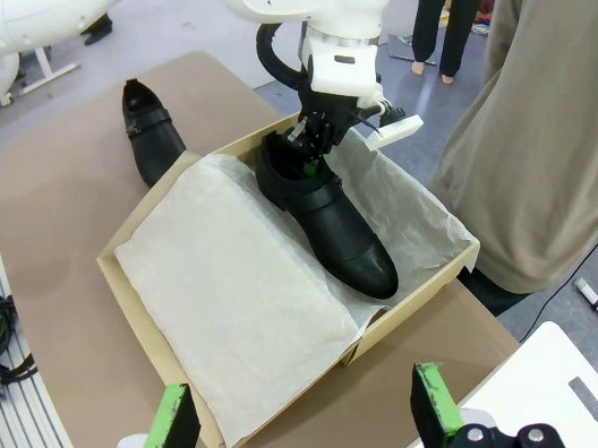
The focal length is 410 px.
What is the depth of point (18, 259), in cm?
58.2
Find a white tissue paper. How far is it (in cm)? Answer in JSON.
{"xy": [254, 318], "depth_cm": 47.2}
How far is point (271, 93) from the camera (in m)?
2.30
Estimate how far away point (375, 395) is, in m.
0.51
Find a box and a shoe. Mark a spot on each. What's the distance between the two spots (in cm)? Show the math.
Box: at (385, 322), depth ≈ 45.7 cm
Shoe: at (344, 243), depth ≈ 50.9 cm
Gap across the image ≈ 10.1 cm
Depth gap = 50.9 - 45.7 = 5.2 cm
Total distance = √(gap across the image² + depth gap²) = √(10.1² + 5.2²) = 11.4 cm
